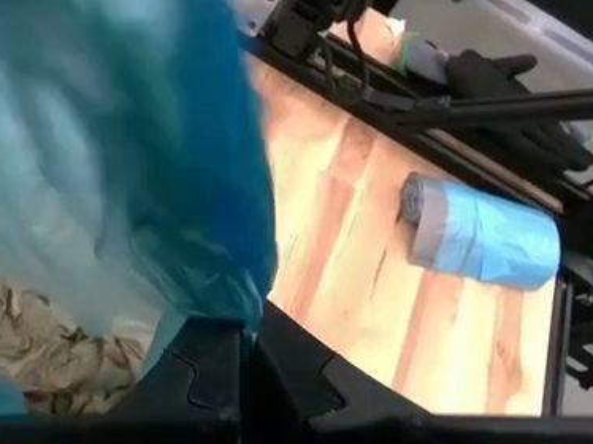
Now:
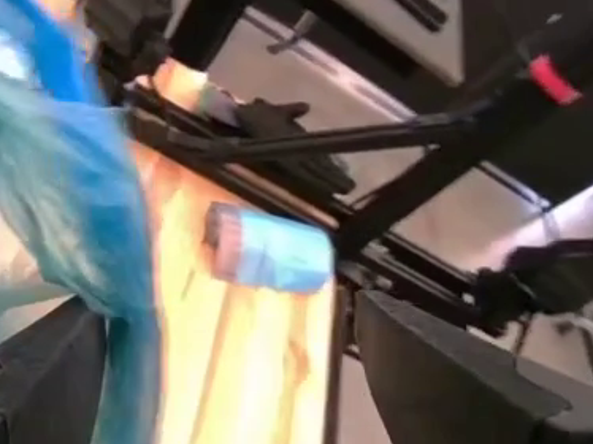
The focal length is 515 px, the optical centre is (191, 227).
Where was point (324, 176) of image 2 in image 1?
[553, 149]
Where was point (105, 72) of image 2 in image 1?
[298, 18]
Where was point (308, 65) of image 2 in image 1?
[497, 13]
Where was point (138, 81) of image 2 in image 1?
[333, 31]
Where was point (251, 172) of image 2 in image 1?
[457, 140]
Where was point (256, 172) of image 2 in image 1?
[462, 140]
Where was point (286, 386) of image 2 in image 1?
[491, 398]
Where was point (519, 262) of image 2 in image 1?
out of view
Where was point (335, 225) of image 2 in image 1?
[561, 210]
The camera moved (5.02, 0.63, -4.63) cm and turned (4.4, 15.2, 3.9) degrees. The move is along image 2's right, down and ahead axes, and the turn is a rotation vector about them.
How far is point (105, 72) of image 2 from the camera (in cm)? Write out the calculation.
Same point in image 1: (298, 18)
Lens distortion: small
Corrected for the turn = (298, 18) rotated by (-4.4, -15.2, -3.9) degrees = (146, 64)
Shift in x = 146 - 105 = 41 px
Pixels from centre = 146 - 191 = -45 px
Depth = (focal length * move right - pixels from centre * move ahead) / shift = (515 * 5.02 - (-45) * (-4.63)) / 41 = (2585.3 - 208.35) / 41 = 2376.95 / 41 = 58.0 cm
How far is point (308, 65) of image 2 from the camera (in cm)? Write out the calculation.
Same point in image 1: (497, 13)
Lens distortion: small
Corrected for the turn = (497, 13) rotated by (-4.4, -15.2, -3.9) degrees = (317, 64)
Shift in x = 317 - 308 = 9 px, too small to triangulate
Depth by eye ≈ 249.8 cm
